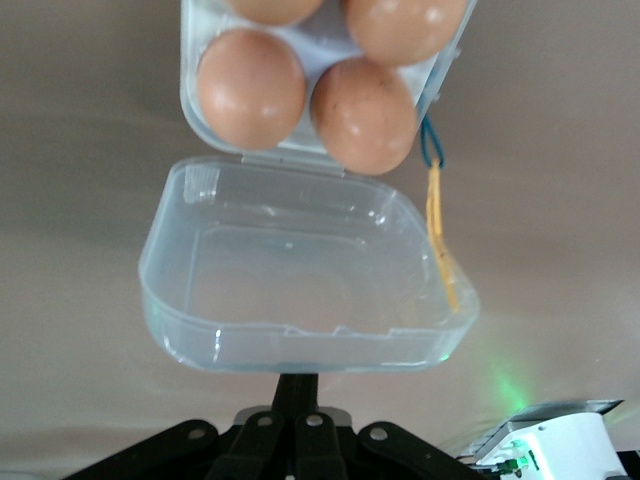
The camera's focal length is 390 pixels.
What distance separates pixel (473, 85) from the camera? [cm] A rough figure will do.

20 centimetres

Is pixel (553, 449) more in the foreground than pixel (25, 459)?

Nope

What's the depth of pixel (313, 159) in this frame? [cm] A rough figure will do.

18 centimetres

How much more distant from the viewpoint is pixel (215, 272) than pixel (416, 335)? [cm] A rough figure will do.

5 centimetres

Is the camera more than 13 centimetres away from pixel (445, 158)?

Yep

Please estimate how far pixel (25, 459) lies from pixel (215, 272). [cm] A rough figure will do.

46 centimetres

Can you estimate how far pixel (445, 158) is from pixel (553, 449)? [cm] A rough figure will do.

56 centimetres

